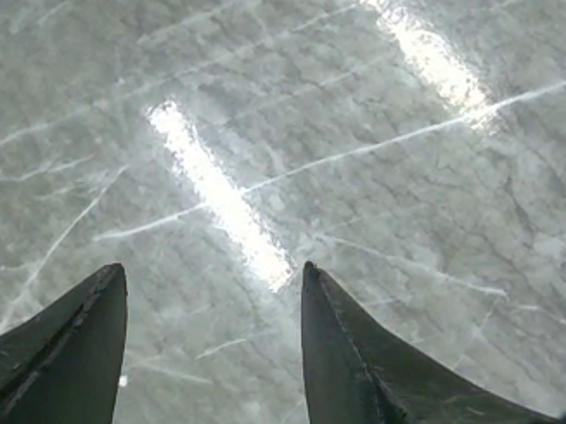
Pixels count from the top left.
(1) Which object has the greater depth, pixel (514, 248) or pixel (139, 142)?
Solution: Pixel (139, 142).
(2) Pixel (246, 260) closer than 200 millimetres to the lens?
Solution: No.
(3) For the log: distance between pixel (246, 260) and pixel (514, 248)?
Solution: 132 millimetres.
